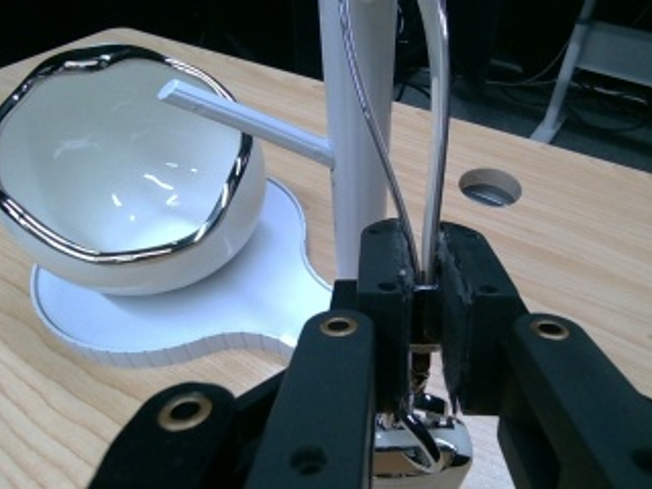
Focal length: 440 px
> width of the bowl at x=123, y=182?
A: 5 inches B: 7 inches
A
